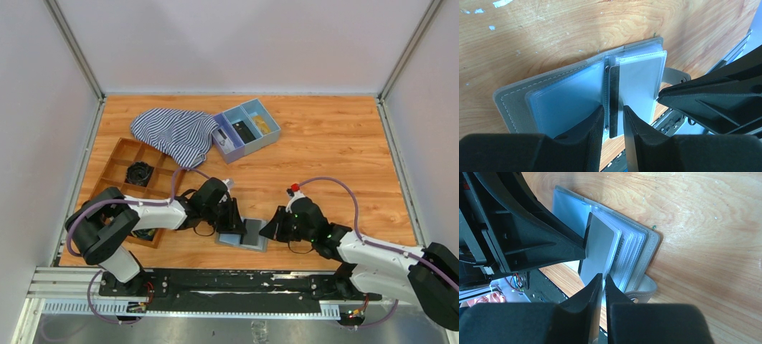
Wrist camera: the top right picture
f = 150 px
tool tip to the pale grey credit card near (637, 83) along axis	17 millimeters
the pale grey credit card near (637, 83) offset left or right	right 24 millimeters
